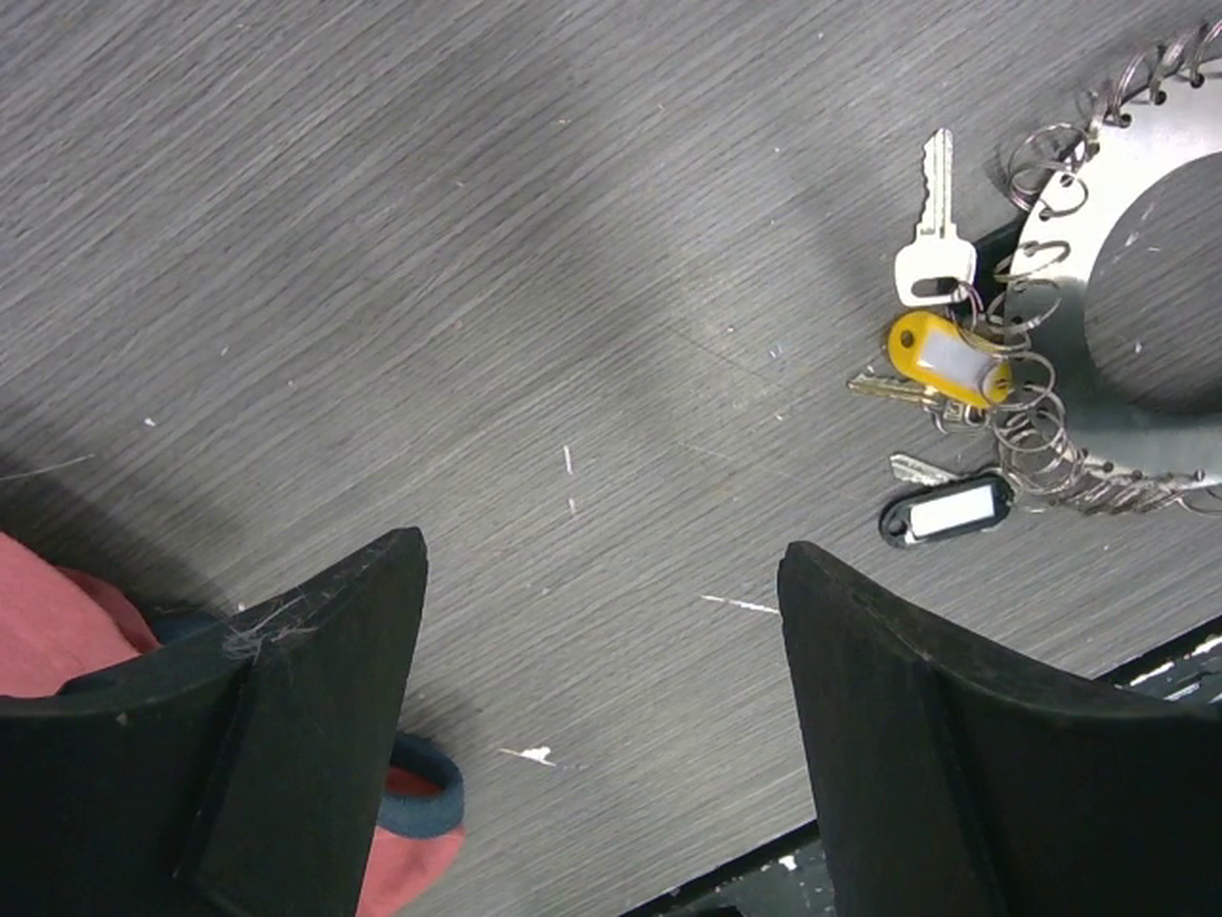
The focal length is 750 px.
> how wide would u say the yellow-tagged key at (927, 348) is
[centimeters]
2.0 centimeters
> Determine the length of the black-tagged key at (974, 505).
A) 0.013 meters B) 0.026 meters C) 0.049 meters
C) 0.049 meters
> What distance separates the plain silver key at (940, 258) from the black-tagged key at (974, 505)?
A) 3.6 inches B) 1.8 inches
A) 3.6 inches
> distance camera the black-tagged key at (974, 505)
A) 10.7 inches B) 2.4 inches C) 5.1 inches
A) 10.7 inches
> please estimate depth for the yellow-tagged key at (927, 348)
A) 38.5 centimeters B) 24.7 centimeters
B) 24.7 centimeters
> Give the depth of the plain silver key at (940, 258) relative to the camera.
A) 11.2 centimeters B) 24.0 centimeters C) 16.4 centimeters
B) 24.0 centimeters
